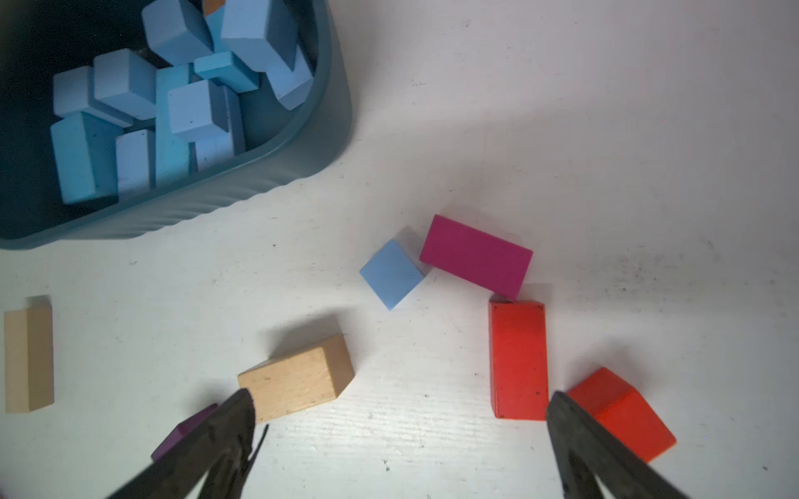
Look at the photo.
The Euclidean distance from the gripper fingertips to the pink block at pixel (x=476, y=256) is 9 centimetres.
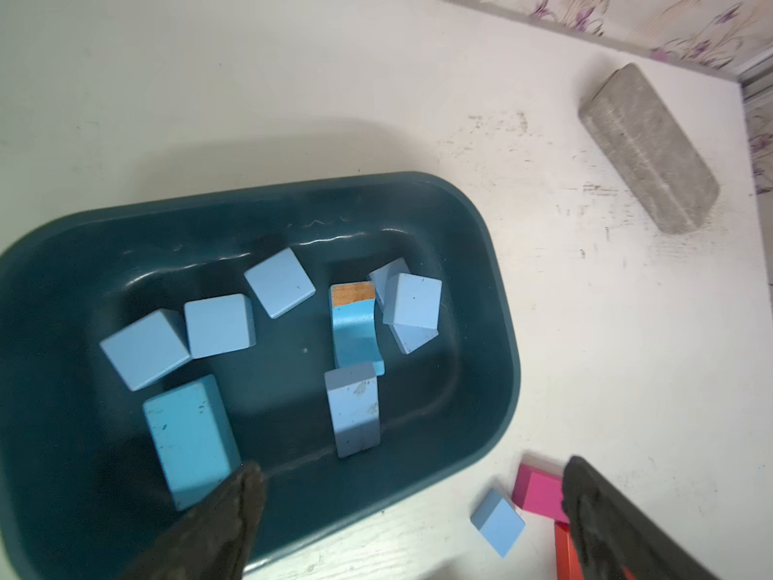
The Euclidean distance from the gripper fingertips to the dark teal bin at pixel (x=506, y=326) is 13 centimetres.
